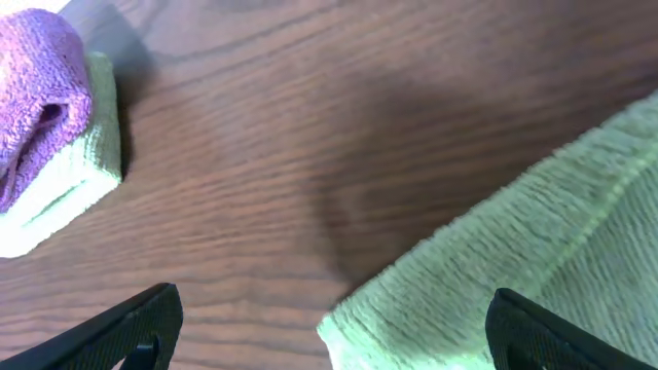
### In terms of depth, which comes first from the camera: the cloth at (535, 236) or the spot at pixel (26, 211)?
Of the cloth at (535, 236) and the spot at pixel (26, 211), nearest the camera position is the cloth at (535, 236).

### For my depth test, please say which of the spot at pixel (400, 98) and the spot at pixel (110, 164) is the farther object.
In this photo, of the spot at pixel (400, 98) and the spot at pixel (110, 164), the more distant one is the spot at pixel (110, 164).

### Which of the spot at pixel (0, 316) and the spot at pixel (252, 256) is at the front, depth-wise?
For the spot at pixel (0, 316) versus the spot at pixel (252, 256), closer to the camera is the spot at pixel (252, 256).

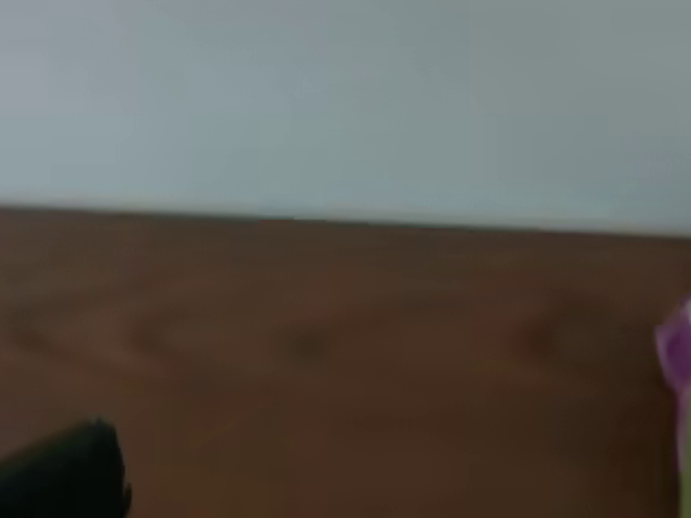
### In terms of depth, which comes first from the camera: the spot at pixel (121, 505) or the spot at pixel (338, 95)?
Of the spot at pixel (121, 505) and the spot at pixel (338, 95), nearest the camera position is the spot at pixel (121, 505).

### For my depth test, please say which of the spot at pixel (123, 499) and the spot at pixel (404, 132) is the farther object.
In this photo, of the spot at pixel (123, 499) and the spot at pixel (404, 132), the more distant one is the spot at pixel (404, 132).

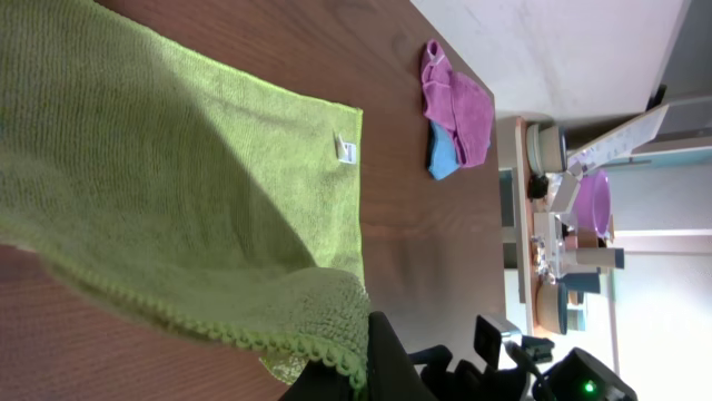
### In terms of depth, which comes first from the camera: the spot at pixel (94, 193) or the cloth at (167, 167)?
Of the spot at pixel (94, 193) and the cloth at (167, 167), nearest the camera position is the spot at pixel (94, 193).

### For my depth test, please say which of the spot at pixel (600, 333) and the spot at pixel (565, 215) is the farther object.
In this photo, of the spot at pixel (600, 333) and the spot at pixel (565, 215), the more distant one is the spot at pixel (600, 333).

